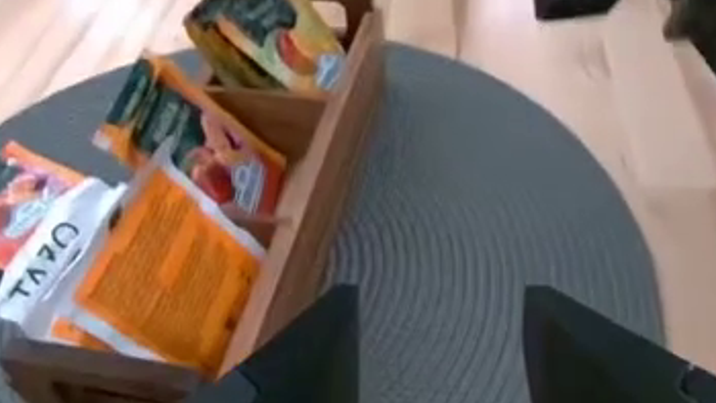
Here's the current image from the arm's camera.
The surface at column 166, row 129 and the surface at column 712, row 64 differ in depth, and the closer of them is the surface at column 712, row 64.
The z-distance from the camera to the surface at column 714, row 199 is 12.5 inches.
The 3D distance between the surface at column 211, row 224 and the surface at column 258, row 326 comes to 1.9 inches.
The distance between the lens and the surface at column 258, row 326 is 9.1 inches.
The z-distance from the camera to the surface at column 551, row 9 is 9.1 inches.
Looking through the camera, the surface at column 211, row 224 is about 10.2 inches away.
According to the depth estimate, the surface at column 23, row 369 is 8.3 inches from the camera.
